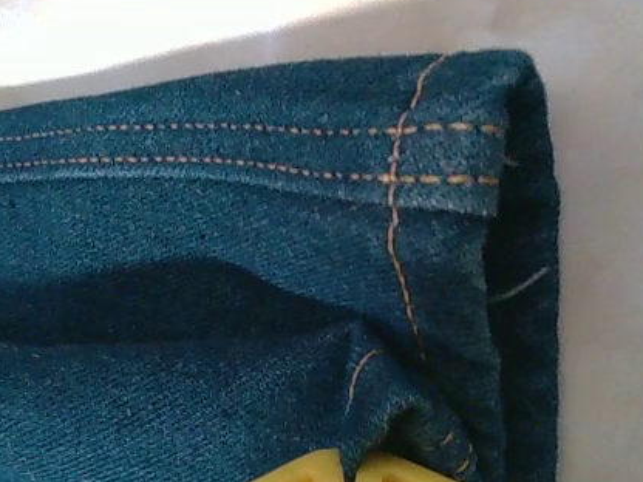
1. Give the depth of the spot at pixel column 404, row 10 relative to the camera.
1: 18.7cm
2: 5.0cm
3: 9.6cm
3: 9.6cm
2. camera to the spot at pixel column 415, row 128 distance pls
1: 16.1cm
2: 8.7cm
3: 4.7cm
2: 8.7cm
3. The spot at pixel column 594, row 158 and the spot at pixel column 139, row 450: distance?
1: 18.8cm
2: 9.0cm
2: 9.0cm
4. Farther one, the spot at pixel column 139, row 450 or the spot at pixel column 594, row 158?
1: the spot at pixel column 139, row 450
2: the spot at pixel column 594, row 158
1: the spot at pixel column 139, row 450
